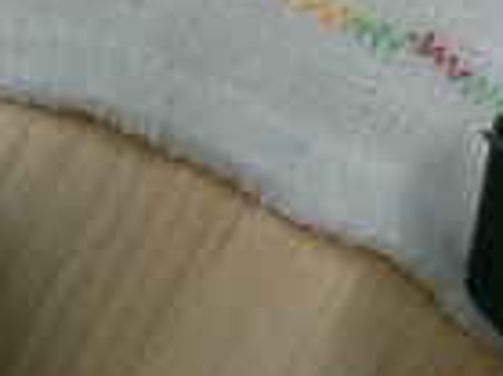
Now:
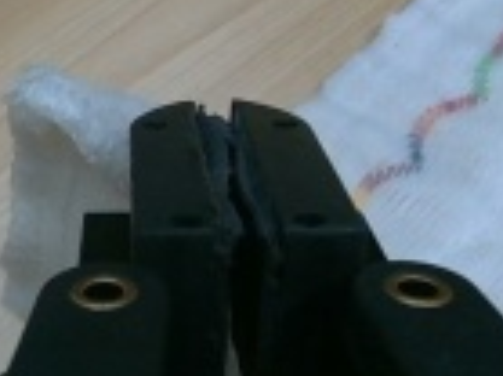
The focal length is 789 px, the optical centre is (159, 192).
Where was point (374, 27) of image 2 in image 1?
out of view
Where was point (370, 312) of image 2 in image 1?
on the gripper
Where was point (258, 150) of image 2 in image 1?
on the gripper
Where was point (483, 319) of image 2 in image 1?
on the gripper
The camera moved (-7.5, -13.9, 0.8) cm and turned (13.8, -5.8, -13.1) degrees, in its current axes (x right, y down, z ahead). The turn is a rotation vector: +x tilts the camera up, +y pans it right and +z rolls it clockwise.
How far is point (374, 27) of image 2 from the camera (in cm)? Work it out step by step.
Same point in image 1: out of view, so can't triangulate
Depth by eye ~ 22.3 cm
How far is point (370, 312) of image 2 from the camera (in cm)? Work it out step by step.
Same point in image 1: it moves with the camera, so can't triangulate
Depth by eye ~ 7.3 cm
